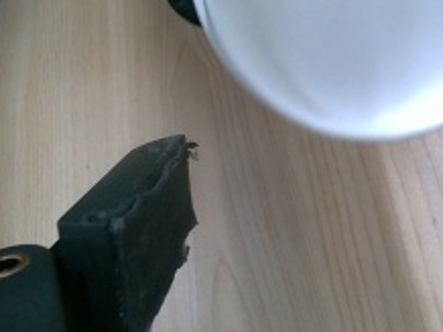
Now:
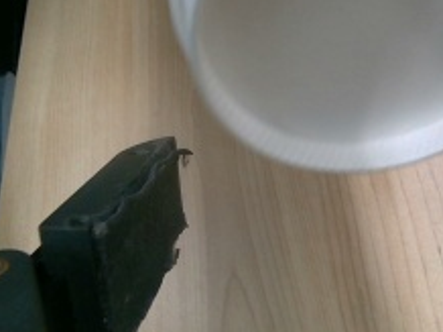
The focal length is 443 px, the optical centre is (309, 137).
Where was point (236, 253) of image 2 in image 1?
[223, 237]
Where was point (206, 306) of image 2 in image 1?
[195, 293]
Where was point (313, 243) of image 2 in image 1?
[302, 222]
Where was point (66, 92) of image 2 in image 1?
[43, 84]
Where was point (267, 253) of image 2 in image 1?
[255, 235]
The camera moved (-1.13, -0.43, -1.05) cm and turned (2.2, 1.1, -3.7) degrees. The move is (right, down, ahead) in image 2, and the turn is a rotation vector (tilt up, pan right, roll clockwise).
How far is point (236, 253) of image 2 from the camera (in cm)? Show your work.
Match in image 1: (223, 237)
Lens distortion: small
Corrected for the turn = (223, 237) rotated by (-2.2, -1.1, 3.7) degrees = (206, 249)
Shift in x = 206 - 236 = -30 px
Pixels from centre = 206 - 309 = -103 px
Depth = (focal length * move right - pixels from centre * move ahead) / shift = (443 * (-1.13) - (-103) * (-1.05)) / (-30) = (-500.59 - 108.15) / (-30) = -608.74 / (-30) = 20.3 cm
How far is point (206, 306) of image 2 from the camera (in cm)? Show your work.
Match in image 1: (195, 293)
Lens distortion: small
Corrected for the turn = (195, 293) rotated by (-2.2, -1.1, 3.7) degrees = (174, 305)
Shift in x = 174 - 206 = -32 px
Pixels from centre = 174 - 309 = -135 px
Depth = (focal length * move right - pixels from centre * move ahead) / shift = (443 * (-1.13) - (-135) * (-1.05)) / (-32) = (-500.59 - 141.75) / (-32) = -642.34 / (-32) = 20.1 cm
